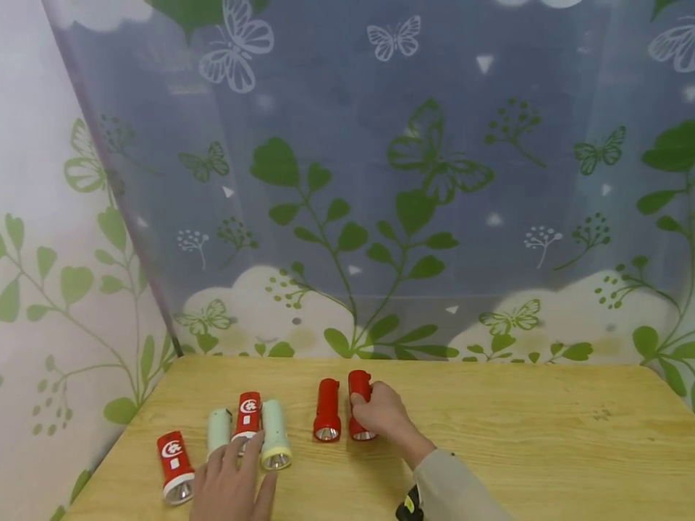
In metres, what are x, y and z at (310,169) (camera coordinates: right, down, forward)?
(-0.058, -0.159, 0.574)

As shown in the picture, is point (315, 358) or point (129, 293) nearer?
point (129, 293)

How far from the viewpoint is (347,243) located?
0.636 m

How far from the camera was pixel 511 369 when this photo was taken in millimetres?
727

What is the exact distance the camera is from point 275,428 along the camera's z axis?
59.2cm

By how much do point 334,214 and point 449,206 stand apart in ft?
0.617

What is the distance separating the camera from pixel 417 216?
0.593 meters

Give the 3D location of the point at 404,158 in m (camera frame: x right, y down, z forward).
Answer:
(0.086, -0.170, 0.545)

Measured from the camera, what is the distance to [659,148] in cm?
52.2

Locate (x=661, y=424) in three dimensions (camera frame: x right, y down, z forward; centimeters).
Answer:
(53.7, 31.2, 60.2)

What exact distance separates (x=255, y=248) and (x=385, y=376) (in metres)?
0.369

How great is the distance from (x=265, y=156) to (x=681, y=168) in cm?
63.4

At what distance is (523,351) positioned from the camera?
72.9 cm

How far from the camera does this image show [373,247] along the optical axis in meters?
0.627

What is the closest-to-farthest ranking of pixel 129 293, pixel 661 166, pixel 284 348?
1. pixel 661 166
2. pixel 129 293
3. pixel 284 348

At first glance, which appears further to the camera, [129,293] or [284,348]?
[284,348]

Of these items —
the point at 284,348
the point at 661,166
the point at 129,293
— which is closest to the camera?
the point at 661,166

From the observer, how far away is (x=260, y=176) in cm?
58.6

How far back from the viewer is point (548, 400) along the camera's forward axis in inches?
25.67

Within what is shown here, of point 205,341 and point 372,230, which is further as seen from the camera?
point 205,341

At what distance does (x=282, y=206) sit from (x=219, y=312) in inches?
11.51

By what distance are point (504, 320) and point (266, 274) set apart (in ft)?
1.524

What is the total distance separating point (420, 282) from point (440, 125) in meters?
0.293
